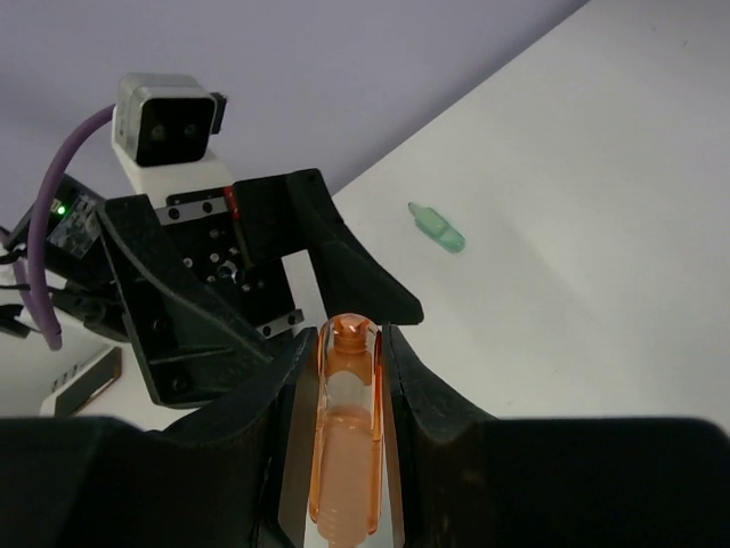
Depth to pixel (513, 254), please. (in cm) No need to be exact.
47 cm.
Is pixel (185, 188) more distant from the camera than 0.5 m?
Nope.
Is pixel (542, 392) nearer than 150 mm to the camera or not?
Nope.
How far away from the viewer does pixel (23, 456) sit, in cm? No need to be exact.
3 cm.
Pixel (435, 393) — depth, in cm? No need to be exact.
9 cm.
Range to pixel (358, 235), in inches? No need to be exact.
24 in.
